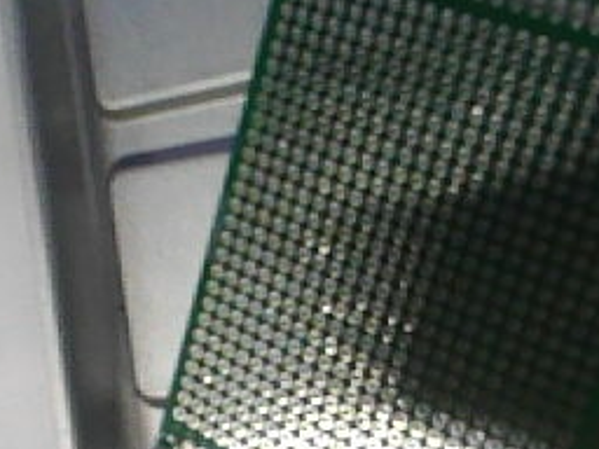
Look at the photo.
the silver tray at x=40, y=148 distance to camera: 17.3 centimeters
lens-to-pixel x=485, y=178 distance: 14.0 centimeters
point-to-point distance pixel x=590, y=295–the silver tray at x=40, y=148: 8.5 centimeters
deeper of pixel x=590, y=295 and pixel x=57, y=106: pixel x=57, y=106
